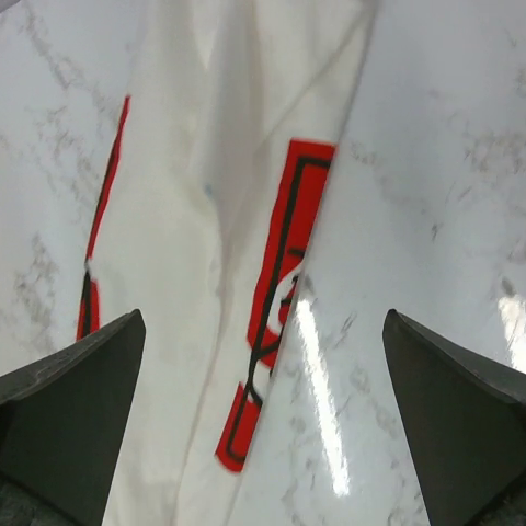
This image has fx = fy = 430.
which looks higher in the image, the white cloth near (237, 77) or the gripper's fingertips The white cloth near (237, 77).
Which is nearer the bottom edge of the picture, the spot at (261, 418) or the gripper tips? The spot at (261, 418).
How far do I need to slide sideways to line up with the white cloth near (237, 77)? 19 millimetres to the left.
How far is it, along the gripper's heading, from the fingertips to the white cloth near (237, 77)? 236 millimetres.
